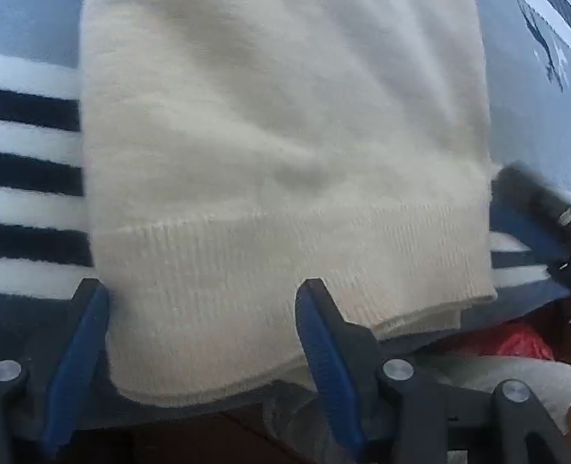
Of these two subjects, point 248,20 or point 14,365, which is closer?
point 14,365

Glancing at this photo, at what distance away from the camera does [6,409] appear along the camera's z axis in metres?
0.06

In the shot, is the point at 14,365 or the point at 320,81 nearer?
the point at 14,365

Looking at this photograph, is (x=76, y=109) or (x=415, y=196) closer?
(x=76, y=109)

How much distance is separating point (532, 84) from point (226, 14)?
353mm

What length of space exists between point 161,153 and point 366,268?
0.300 feet

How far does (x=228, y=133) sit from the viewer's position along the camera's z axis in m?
0.14

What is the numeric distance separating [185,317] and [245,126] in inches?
2.68

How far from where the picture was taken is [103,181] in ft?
0.39

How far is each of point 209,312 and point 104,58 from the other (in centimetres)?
9.0

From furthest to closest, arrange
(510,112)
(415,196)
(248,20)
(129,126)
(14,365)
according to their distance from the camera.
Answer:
(510,112) → (415,196) → (248,20) → (129,126) → (14,365)

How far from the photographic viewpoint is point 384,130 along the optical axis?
7.36 inches

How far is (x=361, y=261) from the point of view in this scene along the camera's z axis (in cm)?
16.6

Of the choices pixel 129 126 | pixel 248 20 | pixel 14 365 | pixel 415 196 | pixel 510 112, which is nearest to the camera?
pixel 14 365

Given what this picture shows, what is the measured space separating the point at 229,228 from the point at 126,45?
0.229 feet

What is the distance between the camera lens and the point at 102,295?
0.356 feet

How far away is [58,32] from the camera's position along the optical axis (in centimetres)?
13.2

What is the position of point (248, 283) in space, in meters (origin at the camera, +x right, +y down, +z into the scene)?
(-0.012, 0.017, 0.139)

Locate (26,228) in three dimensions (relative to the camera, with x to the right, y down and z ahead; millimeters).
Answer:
(-92, 1, 129)

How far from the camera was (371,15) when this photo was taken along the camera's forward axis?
18.3cm

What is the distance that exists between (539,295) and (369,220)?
259 mm

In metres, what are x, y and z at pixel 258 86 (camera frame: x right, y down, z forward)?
(-0.009, -0.053, 0.147)

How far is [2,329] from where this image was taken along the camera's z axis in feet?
0.40
